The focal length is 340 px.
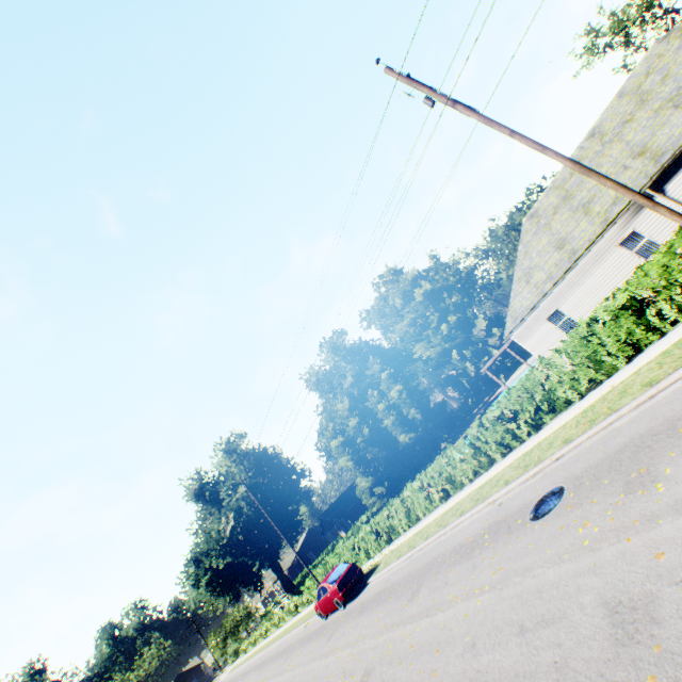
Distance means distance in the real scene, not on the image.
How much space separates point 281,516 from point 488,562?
45.9 m

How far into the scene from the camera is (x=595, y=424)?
29.6 feet

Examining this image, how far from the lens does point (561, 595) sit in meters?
5.27

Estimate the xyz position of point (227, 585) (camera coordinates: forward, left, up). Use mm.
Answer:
(44562, 14831, -31960)

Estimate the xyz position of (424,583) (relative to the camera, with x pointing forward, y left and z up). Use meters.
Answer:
(10.81, -2.65, -7.69)

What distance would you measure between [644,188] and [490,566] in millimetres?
17636

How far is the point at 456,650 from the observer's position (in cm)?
645

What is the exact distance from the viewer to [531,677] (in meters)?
4.54

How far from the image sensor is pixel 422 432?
153 feet

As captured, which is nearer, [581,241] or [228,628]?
[581,241]

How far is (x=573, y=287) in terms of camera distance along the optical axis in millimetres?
18734

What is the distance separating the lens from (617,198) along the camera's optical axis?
16.7 meters

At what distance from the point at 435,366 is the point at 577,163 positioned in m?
45.1

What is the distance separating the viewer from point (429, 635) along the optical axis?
780 cm

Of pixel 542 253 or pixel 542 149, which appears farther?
pixel 542 253

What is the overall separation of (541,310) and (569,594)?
18.1m

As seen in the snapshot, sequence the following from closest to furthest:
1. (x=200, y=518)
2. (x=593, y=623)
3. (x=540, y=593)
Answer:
1. (x=593, y=623)
2. (x=540, y=593)
3. (x=200, y=518)

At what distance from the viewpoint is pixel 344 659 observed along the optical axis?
11.6m

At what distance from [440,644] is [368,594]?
425 inches

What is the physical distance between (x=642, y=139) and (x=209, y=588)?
58.3m

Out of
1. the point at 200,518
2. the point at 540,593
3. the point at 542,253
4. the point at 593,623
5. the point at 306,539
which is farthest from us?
the point at 306,539

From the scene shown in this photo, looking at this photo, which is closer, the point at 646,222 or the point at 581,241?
the point at 646,222

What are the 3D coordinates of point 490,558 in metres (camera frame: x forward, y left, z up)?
(8.27, -3.63, -5.28)
